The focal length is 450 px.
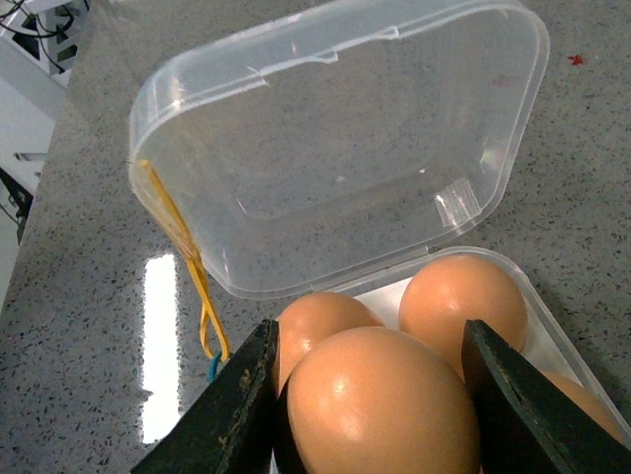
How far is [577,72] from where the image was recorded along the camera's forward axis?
28.2 centimetres

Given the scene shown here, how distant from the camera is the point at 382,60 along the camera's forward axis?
0.403 feet

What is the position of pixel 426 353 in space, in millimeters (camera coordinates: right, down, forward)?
(21, 22, 87)

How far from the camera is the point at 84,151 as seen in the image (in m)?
0.350

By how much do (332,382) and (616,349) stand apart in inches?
5.85

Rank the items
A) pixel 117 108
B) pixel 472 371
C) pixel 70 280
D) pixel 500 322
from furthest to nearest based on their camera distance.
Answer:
pixel 117 108 > pixel 70 280 > pixel 500 322 > pixel 472 371

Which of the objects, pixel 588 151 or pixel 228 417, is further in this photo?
pixel 588 151

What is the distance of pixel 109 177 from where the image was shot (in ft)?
1.052

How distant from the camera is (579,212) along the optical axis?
0.707ft

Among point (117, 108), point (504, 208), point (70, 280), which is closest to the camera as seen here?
point (504, 208)

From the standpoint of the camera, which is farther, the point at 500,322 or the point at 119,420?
the point at 119,420

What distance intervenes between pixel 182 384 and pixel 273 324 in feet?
0.432

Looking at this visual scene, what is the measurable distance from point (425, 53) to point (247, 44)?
5.2 cm

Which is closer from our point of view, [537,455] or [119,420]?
[537,455]

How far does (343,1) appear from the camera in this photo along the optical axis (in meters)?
0.095

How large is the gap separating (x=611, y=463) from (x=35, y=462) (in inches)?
8.85

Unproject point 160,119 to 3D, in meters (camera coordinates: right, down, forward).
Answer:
(-0.031, -0.023, 0.090)

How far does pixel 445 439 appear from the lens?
7.5 cm

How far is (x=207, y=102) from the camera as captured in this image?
89 millimetres

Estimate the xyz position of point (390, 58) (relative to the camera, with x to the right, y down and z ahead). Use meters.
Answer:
(0.020, -0.049, 0.122)

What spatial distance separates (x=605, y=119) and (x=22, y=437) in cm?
34.1

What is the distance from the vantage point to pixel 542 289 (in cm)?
19.5

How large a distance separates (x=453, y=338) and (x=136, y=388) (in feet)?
0.496
